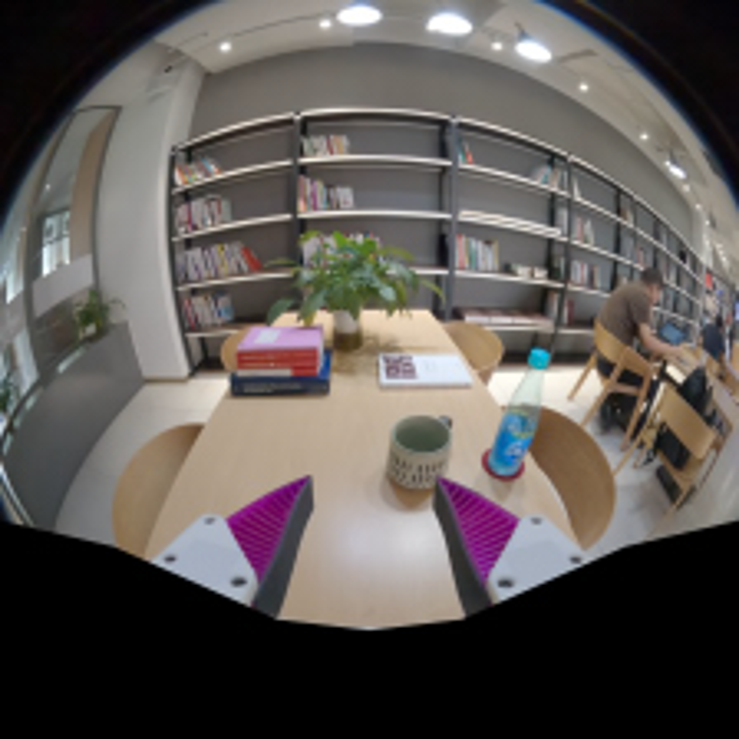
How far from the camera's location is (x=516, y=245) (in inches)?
82.55

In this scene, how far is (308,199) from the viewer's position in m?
1.72

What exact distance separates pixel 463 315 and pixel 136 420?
2.74 meters

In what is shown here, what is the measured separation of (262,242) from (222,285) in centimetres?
52.4

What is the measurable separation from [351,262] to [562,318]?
229.2 centimetres

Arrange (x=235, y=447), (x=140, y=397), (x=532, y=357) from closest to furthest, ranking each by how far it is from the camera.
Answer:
(x=532, y=357) → (x=235, y=447) → (x=140, y=397)

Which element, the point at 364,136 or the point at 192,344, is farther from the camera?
the point at 192,344

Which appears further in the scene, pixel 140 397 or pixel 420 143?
pixel 140 397

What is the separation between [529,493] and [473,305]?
2.22 m

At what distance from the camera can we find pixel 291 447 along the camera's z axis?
0.52m

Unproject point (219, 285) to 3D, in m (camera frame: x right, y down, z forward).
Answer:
(-1.310, -0.720, 2.175)

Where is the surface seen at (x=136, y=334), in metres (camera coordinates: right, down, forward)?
(-2.092, -0.302, 1.913)

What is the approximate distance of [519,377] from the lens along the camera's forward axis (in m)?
2.22

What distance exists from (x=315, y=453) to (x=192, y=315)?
7.318 ft

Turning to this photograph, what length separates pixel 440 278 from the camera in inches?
86.00

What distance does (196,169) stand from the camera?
4.926ft

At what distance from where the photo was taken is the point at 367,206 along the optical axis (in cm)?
194.8

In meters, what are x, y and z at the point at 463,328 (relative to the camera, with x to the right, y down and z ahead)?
(0.409, -0.179, 1.224)

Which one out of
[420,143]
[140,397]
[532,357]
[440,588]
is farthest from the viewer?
[140,397]

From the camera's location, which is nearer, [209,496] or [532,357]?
[532,357]

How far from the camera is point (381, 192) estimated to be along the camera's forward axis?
6.241ft

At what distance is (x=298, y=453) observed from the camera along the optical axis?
20.06 inches

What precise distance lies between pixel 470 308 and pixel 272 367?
2054 mm
